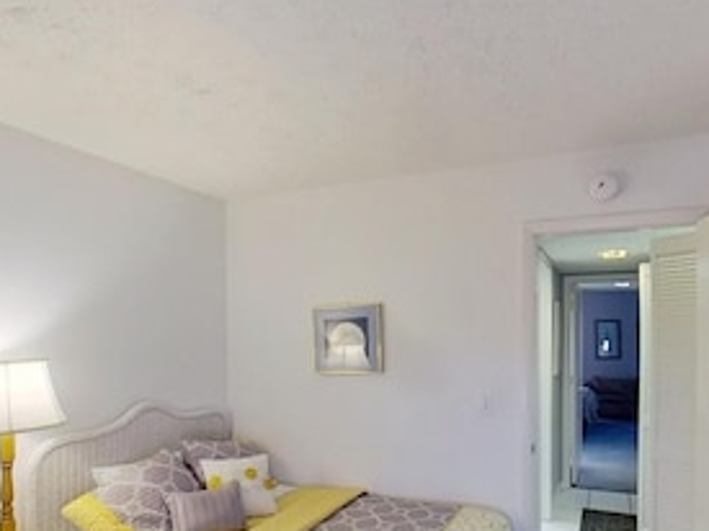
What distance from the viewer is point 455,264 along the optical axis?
2.91 m

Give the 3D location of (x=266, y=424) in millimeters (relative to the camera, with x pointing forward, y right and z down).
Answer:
(3279, -544, 1011)

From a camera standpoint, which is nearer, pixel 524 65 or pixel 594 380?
pixel 524 65

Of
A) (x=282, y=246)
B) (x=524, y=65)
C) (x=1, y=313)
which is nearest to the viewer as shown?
(x=524, y=65)

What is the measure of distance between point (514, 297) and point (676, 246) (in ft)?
3.01

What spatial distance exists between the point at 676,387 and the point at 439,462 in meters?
1.31

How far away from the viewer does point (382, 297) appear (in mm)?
3064

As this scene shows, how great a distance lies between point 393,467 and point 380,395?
0.41 m

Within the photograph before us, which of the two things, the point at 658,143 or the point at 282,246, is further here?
the point at 282,246

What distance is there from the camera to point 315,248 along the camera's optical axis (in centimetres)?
327

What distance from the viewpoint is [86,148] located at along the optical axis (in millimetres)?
2648

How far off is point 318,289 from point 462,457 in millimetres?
1269

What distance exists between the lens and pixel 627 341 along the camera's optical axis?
29.4ft

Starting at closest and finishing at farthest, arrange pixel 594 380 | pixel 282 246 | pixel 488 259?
pixel 488 259 < pixel 282 246 < pixel 594 380

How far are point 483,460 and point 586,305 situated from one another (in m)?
7.26

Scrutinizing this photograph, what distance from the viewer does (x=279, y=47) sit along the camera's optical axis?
5.80 ft

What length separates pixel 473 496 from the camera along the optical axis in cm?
270

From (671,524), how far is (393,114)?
2479mm

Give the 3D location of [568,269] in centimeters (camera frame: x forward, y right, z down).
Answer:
(519, 206, 8)

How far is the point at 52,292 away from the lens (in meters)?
2.48

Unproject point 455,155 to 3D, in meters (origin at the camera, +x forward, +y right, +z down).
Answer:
(2.76, 0.50, -0.51)

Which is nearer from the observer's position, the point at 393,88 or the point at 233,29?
the point at 233,29

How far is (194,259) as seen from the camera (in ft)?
10.8
